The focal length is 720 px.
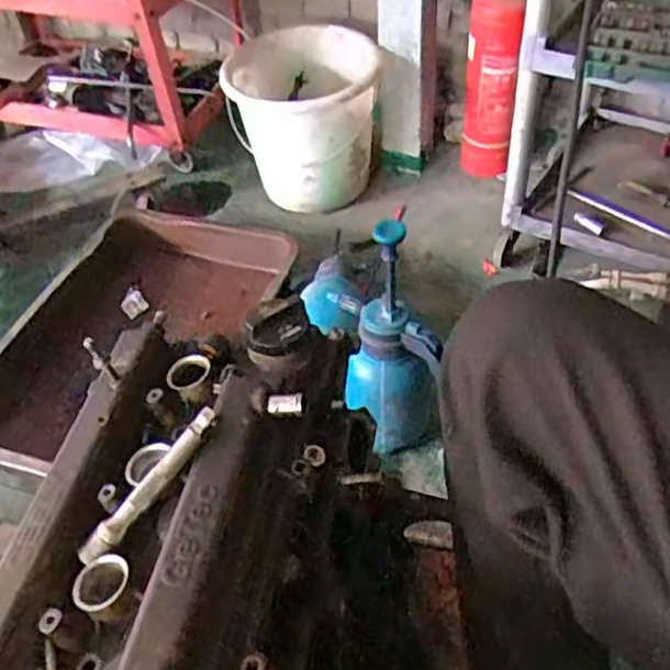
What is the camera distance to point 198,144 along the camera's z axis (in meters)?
1.696

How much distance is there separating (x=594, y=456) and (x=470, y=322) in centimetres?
11.4

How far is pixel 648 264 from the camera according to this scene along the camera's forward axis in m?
1.348

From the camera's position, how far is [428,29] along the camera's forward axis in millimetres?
1528

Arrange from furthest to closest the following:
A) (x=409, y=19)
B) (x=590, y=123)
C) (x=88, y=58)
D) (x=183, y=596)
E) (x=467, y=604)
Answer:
(x=88, y=58) → (x=590, y=123) → (x=409, y=19) → (x=467, y=604) → (x=183, y=596)

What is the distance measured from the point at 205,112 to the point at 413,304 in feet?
2.400

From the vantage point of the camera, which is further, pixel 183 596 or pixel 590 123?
pixel 590 123

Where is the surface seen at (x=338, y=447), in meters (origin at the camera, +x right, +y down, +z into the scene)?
(0.003, 0.090, 0.571)

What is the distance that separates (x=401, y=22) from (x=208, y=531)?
130.4cm

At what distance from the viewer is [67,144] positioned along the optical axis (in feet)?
5.754

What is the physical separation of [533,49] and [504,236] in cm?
39.7

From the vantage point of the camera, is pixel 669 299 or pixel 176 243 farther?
pixel 176 243

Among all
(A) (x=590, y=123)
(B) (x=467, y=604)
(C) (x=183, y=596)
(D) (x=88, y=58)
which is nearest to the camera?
(C) (x=183, y=596)

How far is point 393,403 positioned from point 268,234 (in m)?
0.524

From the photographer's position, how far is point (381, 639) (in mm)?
705

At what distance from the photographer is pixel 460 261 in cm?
146.3

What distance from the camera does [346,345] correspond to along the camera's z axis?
617 mm

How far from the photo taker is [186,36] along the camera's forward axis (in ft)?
6.015

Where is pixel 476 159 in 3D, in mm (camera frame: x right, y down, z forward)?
(338, -419, 1714)

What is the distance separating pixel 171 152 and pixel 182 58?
0.368 metres

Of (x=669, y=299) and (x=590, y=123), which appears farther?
(x=590, y=123)

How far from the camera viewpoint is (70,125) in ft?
5.705

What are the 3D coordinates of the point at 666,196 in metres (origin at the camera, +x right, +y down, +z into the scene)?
(0.648, -0.272, 1.402)
